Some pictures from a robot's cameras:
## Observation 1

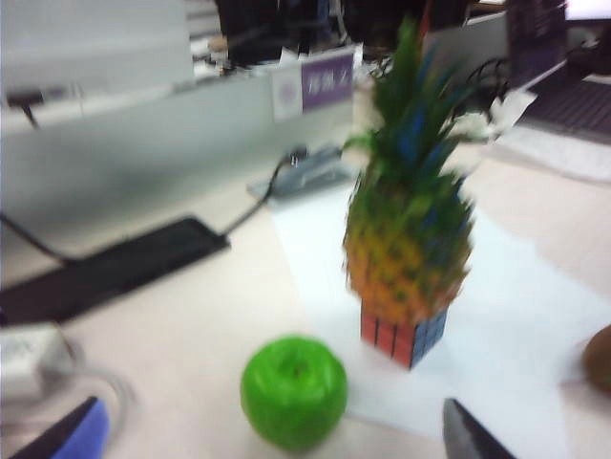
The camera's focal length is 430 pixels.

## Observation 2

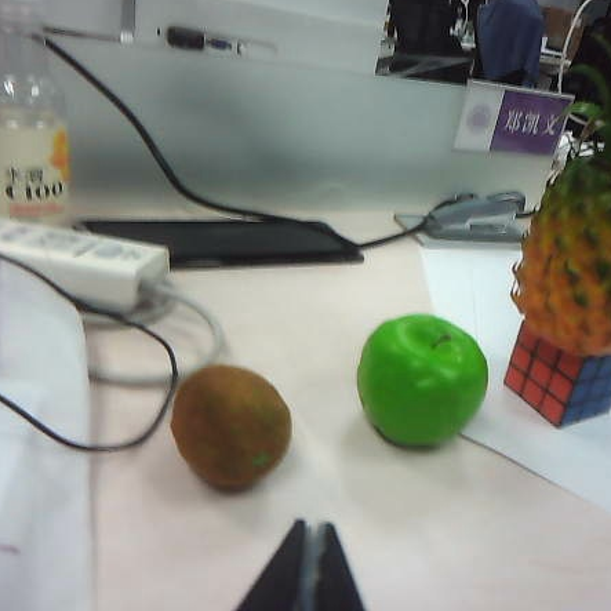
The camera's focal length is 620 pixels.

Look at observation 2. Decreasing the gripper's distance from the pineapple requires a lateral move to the right.
